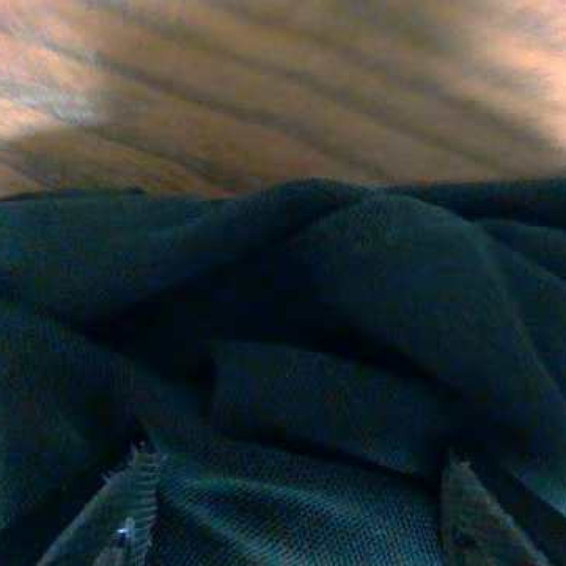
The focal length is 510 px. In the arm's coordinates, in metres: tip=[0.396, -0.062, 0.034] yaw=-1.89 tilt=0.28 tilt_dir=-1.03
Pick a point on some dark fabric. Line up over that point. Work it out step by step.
Dark fabric: pixel (319, 329)
Spot straight below the gripper: (285, 463)
Offset right in the picture ~ 0.011 m
Offset up in the picture ~ 0.020 m
Picture right, in the arm's axes = (cos(yaw), sin(yaw)) = (cos(-1.89), sin(-1.89)) = (-0.314, -0.949)
Picture up, in the arm's axes = (-sin(yaw), cos(yaw)) = (0.949, -0.314)
Move = offset right * picture right + offset up * picture up = 0.011 * (-0.314, -0.949) + 0.020 * (0.949, -0.314) = (0.016, -0.017) m
Target = tip + move = (0.396, -0.062) + (0.016, -0.017) = (0.412, -0.079) m
Distance to move = sqrt(0.016**2 + (-0.017)**2) = 0.023 m
Already lined up (within 0.02 m)? 0.023 >= 0.02, so no
